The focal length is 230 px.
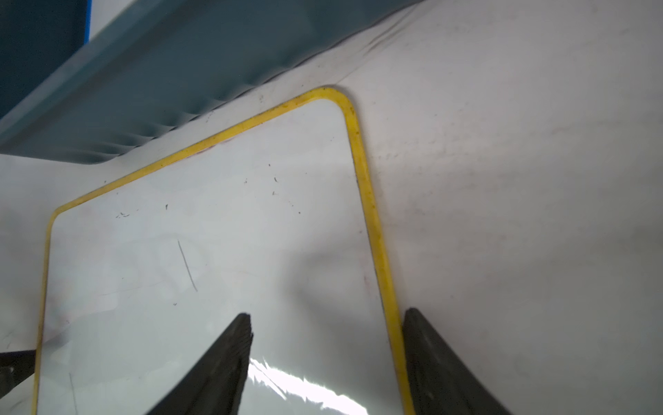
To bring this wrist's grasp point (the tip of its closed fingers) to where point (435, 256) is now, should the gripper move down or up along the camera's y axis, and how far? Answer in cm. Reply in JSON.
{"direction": "up", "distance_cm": 2.8}

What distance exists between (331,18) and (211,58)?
58mm

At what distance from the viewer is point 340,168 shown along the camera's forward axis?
11.9cm

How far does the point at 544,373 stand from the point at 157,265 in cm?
21.2

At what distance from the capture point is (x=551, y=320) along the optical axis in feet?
0.271

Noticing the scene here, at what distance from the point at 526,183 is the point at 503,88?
0.124 ft

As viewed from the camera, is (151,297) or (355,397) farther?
(151,297)

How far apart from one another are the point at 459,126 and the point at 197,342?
0.594 ft

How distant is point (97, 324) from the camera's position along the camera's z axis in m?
0.182

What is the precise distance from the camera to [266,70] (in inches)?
4.79

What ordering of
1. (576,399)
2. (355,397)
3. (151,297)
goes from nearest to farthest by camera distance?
(576,399) → (355,397) → (151,297)

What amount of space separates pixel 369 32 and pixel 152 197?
7.17 inches

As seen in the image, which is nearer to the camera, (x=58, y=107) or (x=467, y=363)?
(x=467, y=363)

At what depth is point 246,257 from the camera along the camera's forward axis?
5.33 inches

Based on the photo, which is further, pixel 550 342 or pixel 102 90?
pixel 102 90

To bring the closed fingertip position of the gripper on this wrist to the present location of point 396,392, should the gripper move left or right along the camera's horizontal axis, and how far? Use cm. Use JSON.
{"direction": "right", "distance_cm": 3.1}

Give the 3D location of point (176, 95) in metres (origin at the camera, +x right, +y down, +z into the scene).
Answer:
(-0.080, -0.053, 0.126)

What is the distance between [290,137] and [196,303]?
4.44 inches

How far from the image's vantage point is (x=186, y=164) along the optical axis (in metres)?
0.165

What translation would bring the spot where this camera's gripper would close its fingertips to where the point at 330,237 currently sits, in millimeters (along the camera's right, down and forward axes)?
(2, -33, 23)

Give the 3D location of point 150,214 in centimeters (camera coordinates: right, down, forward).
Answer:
(-13.1, 1.0, 17.4)

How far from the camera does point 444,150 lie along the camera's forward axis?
102 millimetres

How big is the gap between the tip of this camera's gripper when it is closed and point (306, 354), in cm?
3.2

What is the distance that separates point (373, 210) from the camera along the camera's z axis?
11.1 cm

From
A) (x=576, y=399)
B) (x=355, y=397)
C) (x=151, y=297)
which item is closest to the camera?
(x=576, y=399)

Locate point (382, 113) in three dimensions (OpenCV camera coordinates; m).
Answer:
(0.029, -0.040, 0.114)

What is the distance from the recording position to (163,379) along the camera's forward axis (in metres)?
0.149
